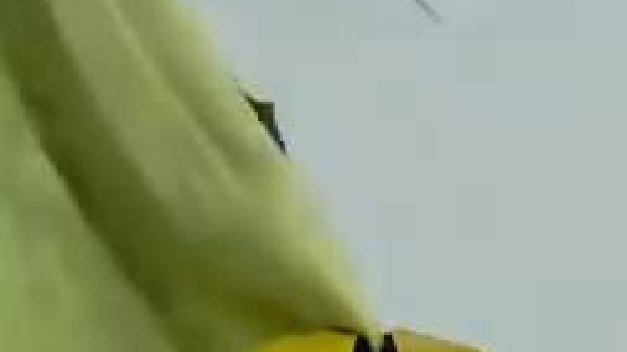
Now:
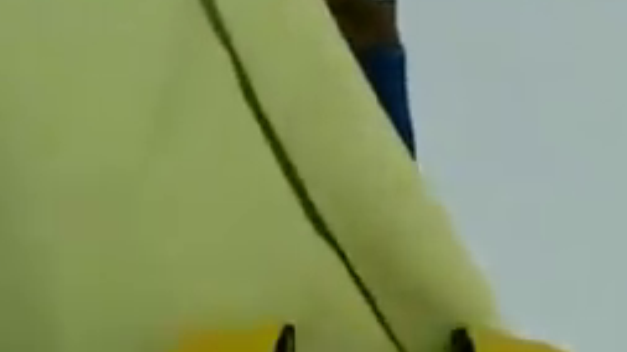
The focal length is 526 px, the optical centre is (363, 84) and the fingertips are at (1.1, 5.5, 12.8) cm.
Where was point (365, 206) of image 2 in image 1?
[270, 234]
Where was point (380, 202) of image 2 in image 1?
[285, 227]
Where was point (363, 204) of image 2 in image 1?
[268, 232]
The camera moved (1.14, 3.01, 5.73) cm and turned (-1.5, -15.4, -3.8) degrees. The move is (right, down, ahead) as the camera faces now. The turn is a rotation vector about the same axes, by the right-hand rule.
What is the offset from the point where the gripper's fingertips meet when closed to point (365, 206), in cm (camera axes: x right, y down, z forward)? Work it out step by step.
Same point in image 1: (270, 234)
Lens distortion: too large to triangulate
Estimated depth: about 13.9 cm
Right of the camera = (x - centre x) * depth / focal length = (365 - 363) * 13.9 / 526 = 0.1 cm
Down from the camera = (y - centre y) * depth / focal length = (206 - 84) * 13.9 / 526 = 3.2 cm
Offset = (right, down, depth) - fingertips = (0.1, 3.2, 13.9) - (1.1, 5.5, 12.8) = (-1.0, -2.3, 1.1) cm
Between the fingers? no
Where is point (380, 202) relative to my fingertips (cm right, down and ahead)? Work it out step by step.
Same point in image 1: (285, 227)
Lens distortion: too large to triangulate
Estimated depth: about 13.9 cm
Right of the camera = (x - centre x) * depth / focal length = (380 - 363) * 13.9 / 526 = 0.4 cm
Down from the camera = (y - centre y) * depth / focal length = (202 - 84) * 13.9 / 526 = 3.1 cm
Offset = (right, down, depth) - fingertips = (0.4, 3.1, 13.9) - (1.1, 5.5, 12.8) = (-0.7, -2.4, 1.1) cm
Between the fingers? no
